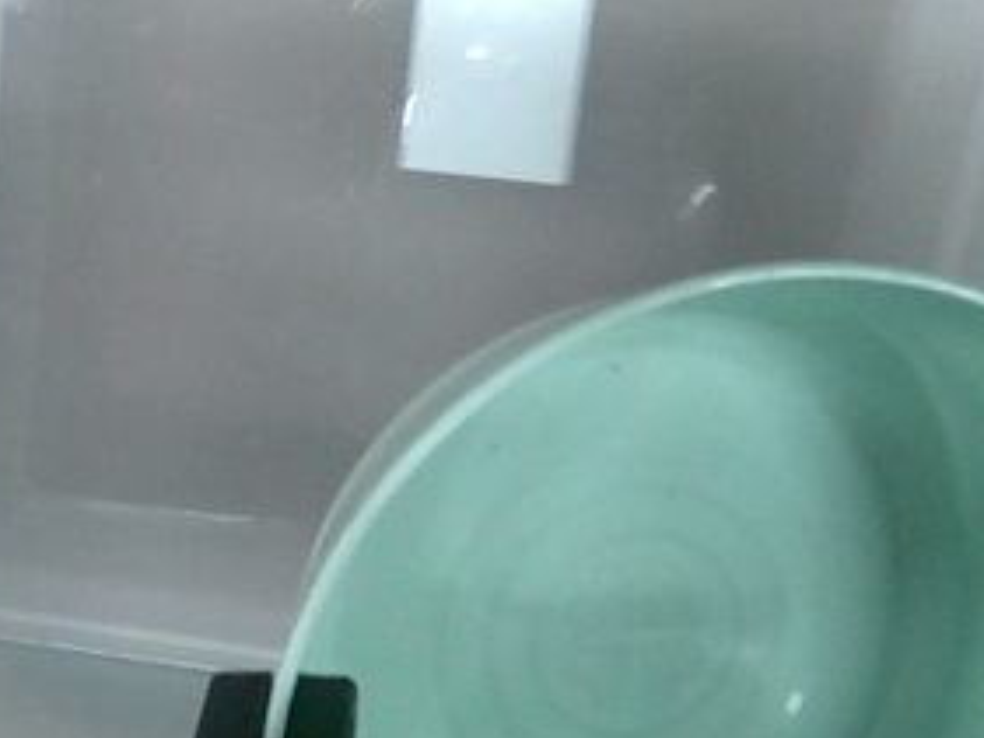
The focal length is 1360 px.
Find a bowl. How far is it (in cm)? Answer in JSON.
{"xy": [814, 645], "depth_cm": 19.6}
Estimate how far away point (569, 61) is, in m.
0.282
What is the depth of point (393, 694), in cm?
18.9
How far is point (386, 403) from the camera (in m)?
0.301
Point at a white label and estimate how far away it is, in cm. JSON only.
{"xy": [502, 68], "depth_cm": 28.3}
